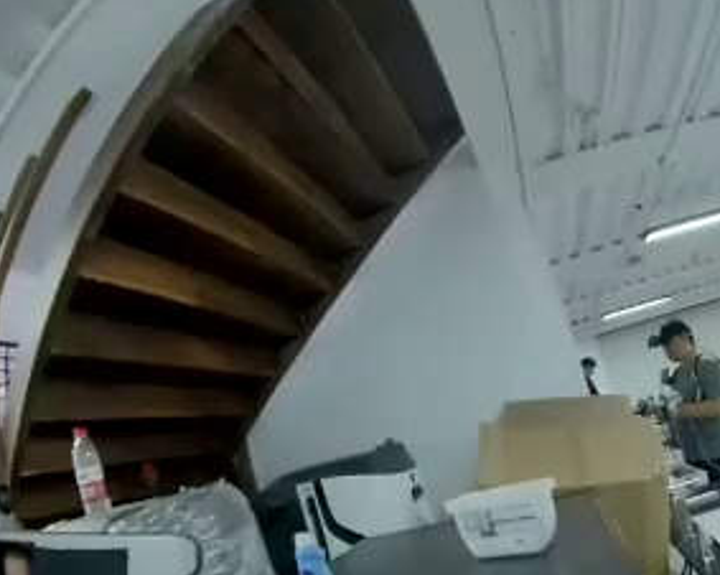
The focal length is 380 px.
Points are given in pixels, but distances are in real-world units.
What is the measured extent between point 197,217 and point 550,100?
1912mm

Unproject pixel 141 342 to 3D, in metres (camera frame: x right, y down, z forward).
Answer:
(-0.856, 0.171, 1.429)

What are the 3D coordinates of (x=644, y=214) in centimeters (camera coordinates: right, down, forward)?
(274.4, -89.3, 334.1)

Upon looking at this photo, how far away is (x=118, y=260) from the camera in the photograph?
48.40 inches

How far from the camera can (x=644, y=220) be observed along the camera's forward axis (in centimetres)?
343.3

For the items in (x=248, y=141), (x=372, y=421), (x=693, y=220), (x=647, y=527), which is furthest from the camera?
(x=693, y=220)

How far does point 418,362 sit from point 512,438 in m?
0.804

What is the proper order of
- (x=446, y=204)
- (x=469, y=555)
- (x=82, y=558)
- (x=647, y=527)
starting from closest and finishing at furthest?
(x=82, y=558) < (x=469, y=555) < (x=647, y=527) < (x=446, y=204)

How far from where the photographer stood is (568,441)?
98.5 cm

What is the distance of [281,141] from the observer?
1519 millimetres

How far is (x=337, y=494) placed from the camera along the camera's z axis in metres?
1.266

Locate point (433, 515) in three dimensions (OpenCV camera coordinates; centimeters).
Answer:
(33.7, 105.5, 155.4)

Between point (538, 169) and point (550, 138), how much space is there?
244mm

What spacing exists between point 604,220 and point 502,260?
2.237 metres

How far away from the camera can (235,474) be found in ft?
6.909

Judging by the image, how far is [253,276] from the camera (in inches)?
69.54

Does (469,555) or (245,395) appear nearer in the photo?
(469,555)

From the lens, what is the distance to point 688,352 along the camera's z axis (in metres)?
1.808

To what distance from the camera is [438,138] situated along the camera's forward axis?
2.043 m

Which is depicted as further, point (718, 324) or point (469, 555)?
point (718, 324)

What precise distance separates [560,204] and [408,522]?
2855 mm

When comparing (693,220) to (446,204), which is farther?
(693,220)

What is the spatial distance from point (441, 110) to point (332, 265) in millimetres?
952
